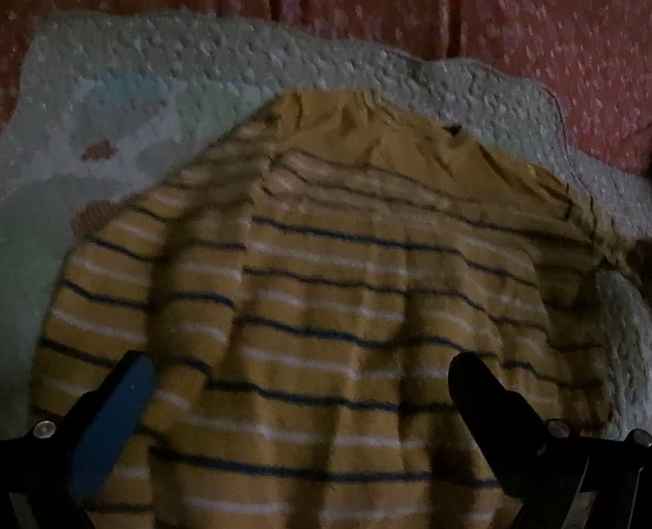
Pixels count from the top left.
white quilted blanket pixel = x=88, y=96
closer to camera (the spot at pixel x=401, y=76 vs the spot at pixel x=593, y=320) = spot at pixel x=593, y=320
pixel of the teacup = no teacup visible
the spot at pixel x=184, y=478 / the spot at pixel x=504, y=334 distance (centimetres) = 20.5
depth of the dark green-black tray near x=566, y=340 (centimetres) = not in frame
